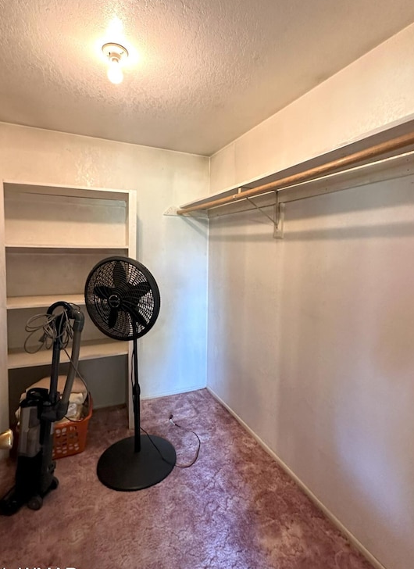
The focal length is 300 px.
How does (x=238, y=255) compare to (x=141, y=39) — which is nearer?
(x=141, y=39)

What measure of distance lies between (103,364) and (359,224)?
7.84 feet

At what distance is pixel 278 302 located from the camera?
206 cm

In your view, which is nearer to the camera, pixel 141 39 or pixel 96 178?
pixel 141 39

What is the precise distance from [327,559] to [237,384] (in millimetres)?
1234

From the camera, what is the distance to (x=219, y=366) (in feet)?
9.73

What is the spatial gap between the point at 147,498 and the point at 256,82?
2.50 metres

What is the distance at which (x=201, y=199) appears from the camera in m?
2.22

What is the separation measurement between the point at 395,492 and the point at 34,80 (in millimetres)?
2759

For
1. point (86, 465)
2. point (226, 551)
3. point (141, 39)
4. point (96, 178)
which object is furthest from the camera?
point (96, 178)

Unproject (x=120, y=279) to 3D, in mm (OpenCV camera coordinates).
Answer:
(-534, -39, 1811)

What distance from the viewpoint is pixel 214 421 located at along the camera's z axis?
8.65ft

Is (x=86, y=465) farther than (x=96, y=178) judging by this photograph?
No

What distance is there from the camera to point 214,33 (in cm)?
123

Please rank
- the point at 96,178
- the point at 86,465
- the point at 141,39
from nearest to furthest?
the point at 141,39 < the point at 86,465 < the point at 96,178

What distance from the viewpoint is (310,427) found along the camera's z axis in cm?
184

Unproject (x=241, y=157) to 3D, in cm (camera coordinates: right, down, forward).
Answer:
(29, -107, 240)

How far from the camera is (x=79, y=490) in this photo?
189 cm

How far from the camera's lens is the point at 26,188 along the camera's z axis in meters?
2.12

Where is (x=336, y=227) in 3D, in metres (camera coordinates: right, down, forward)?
(0.69, -0.31, 1.59)

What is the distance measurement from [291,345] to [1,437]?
1.57 m

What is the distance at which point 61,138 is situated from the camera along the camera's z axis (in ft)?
7.66

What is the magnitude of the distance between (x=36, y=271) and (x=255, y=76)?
7.12 ft
